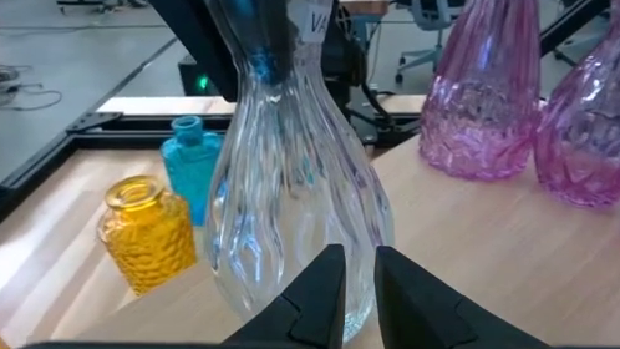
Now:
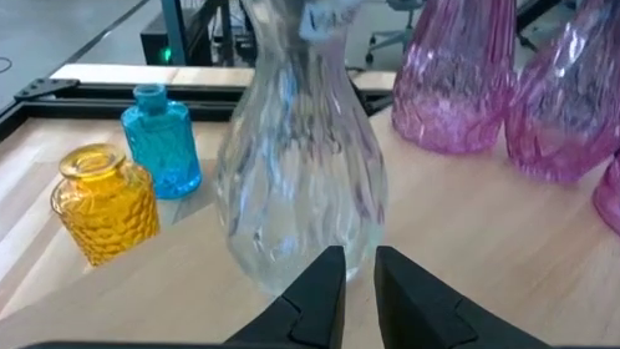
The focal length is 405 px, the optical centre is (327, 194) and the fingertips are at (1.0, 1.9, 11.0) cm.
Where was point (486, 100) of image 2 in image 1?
[513, 126]
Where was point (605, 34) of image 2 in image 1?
out of view
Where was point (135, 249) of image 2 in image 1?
[176, 280]
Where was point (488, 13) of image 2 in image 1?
[512, 41]
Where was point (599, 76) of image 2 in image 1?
out of view
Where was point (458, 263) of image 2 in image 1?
[488, 291]
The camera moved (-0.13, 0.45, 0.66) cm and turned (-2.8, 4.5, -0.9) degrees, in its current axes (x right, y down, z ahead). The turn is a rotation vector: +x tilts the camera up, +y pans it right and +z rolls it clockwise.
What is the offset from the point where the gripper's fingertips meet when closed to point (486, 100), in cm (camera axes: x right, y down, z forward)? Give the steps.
In image 1: (513, 126)
Lens distortion: small
With the camera's turn undone = (513, 126) rotated by (2.8, -4.5, 0.9) degrees = (478, 111)
Disparity in y = 111 − 100 = 11 px
Pixels from centre = 111 − 194 = -83 px
Depth = (focal length × move down − pixels from centre × move ahead) / disparity = (405 × 0.45 − (-83) × 0.66) / 11 = (182.25 − (-54.78)) / 11 = 237.03 / 11 = 21.5 cm
Right of the camera = (x − centre x) × depth / focal length = (486 − 327) × 21.5 / 405 = 8.4 cm
Down from the camera = (y − centre y) × depth / focal length = (100 − 194) × 21.5 / 405 = -5.0 cm
From the fingertips = (right, down, depth) − fingertips = (8.4, -5.0, 21.5) − (1.0, 1.9, 11.0) = (7.4, -6.9, 10.5) cm
Between the fingers? no
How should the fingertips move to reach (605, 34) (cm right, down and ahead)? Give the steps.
In image 1: out of view, so can't triangulate
Depth ≈ 17.8 cm
Right of the camera ≈ 12.4 cm
Down from the camera ≈ -7.1 cm
From the fingertips = (right, down, depth) − fingertips = (12.4, -7.1, 17.8) − (1.0, 1.9, 11.0) = (11.4, -9.0, 6.8) cm
Between the fingers? no
